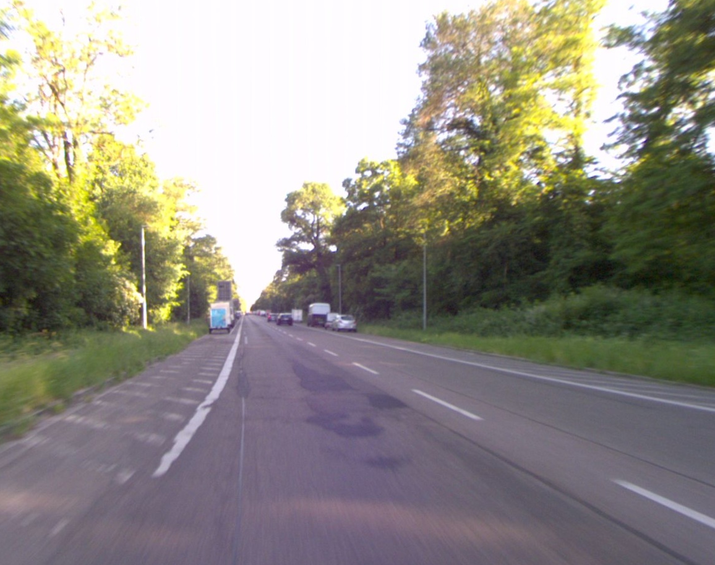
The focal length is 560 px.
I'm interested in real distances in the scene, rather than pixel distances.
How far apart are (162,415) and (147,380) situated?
5452 millimetres

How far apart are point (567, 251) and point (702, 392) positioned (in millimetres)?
23875

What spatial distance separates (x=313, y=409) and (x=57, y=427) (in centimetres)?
408

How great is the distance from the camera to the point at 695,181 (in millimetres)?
23238

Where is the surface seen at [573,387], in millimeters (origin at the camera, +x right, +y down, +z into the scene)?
(4345, 2199, 12289)

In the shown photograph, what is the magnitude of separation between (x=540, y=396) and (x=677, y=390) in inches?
142

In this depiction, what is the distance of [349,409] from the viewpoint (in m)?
8.93

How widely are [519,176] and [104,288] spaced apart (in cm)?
2797

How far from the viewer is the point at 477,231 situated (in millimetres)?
41057

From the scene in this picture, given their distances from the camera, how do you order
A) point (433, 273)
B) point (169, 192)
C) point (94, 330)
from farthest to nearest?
point (169, 192)
point (433, 273)
point (94, 330)

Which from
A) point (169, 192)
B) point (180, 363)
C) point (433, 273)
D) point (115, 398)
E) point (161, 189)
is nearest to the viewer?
point (115, 398)

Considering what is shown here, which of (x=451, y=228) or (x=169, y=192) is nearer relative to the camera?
(x=451, y=228)

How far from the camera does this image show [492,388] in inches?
457

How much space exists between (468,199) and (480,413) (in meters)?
34.8

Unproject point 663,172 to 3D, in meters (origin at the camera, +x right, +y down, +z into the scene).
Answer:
(11.99, -4.31, 24.90)

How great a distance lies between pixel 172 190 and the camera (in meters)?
63.3

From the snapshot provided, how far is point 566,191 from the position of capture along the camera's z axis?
35.7 metres

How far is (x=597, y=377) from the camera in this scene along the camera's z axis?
14.7 meters

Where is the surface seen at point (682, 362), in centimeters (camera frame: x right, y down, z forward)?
(728, 187, 1400)

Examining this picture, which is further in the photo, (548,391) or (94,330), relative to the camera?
(94,330)

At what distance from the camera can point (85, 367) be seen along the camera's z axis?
39.7 feet

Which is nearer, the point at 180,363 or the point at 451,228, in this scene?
the point at 180,363

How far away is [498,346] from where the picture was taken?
75.3 ft
